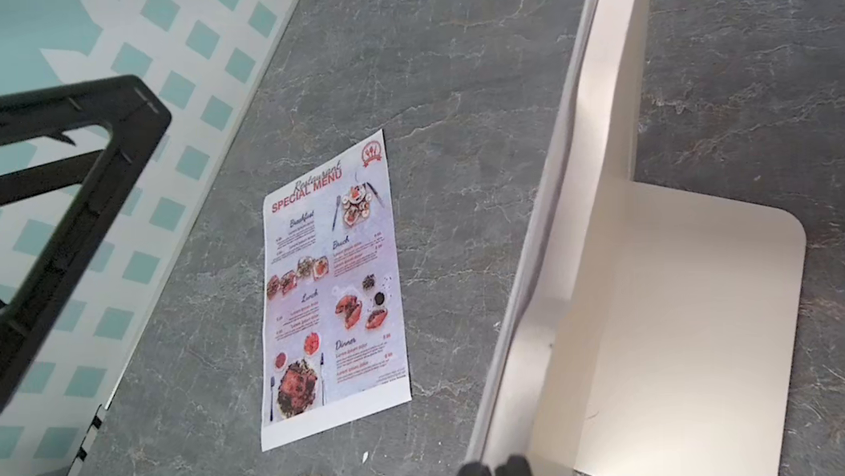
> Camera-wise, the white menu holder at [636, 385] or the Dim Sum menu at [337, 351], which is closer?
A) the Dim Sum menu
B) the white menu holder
B
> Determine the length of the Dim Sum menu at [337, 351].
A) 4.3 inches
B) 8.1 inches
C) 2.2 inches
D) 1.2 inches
B
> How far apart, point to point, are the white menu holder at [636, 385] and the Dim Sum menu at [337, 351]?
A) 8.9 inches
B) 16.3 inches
A
